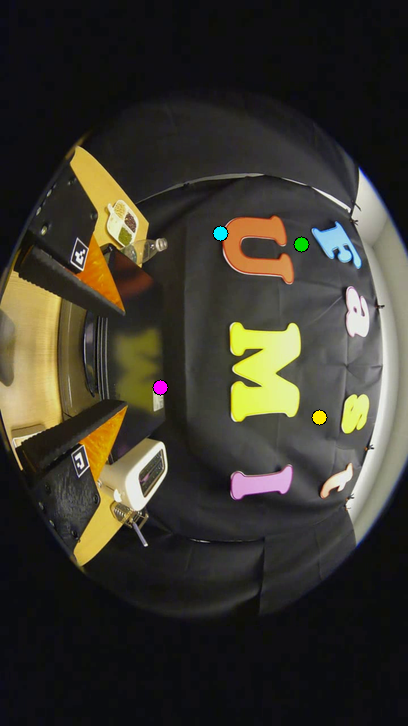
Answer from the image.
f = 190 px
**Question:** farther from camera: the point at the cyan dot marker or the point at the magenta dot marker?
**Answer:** The point at the cyan dot marker

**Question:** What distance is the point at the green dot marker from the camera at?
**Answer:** 0.505m

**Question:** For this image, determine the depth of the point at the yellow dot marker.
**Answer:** 0.528m

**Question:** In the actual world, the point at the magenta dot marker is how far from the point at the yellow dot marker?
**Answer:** 0.658m

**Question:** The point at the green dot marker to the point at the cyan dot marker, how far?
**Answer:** 0.377m

